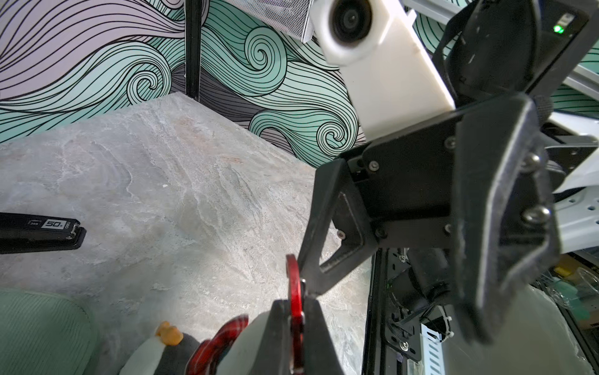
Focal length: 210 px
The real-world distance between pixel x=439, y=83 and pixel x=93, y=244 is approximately 448 mm.
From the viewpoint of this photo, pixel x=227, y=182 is 487 mm away.
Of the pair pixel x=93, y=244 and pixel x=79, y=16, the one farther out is pixel x=79, y=16.
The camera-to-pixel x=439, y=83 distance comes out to 112 mm.
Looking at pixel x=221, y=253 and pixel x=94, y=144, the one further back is pixel x=94, y=144.
